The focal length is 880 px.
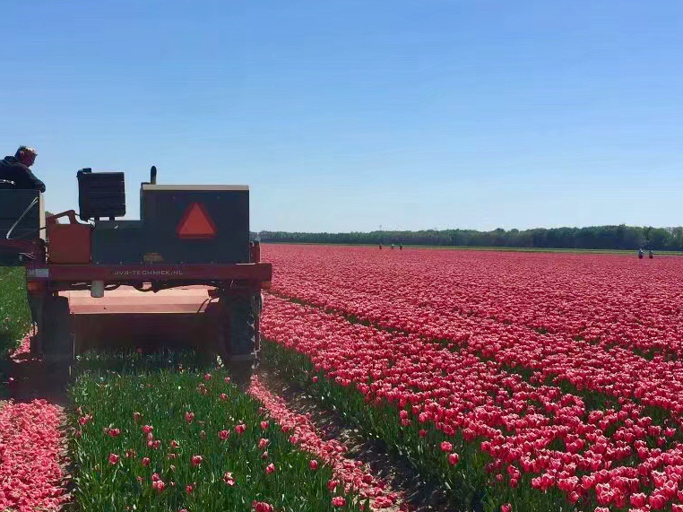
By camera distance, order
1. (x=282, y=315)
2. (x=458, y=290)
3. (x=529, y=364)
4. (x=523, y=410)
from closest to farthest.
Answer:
(x=523, y=410) < (x=529, y=364) < (x=282, y=315) < (x=458, y=290)

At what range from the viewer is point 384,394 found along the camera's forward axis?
10031 mm

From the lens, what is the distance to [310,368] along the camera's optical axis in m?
13.0

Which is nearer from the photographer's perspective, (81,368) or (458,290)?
(81,368)

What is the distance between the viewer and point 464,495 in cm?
709

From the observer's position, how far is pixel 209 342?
46.0 ft

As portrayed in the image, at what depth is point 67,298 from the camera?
42.7 feet

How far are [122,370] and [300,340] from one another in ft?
12.9

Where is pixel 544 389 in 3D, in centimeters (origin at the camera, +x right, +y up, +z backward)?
(228, -152, -1006)

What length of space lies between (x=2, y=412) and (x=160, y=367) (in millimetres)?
2549

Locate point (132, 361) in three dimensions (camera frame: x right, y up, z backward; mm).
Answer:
(-3137, -1588, -12977)

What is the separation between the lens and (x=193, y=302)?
13.8 metres

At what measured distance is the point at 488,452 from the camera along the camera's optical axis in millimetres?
7524

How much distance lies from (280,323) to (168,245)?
6.05 m

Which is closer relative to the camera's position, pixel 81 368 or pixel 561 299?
pixel 81 368

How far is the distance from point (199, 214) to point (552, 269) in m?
32.1

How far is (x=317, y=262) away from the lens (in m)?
49.9

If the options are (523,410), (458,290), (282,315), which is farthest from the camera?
(458,290)

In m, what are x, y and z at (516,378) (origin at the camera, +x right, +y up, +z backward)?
(2.14, -1.51, -10.90)

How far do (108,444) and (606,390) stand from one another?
5665 mm

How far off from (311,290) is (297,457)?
67.1ft

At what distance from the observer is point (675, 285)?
103 feet

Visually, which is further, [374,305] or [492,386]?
[374,305]
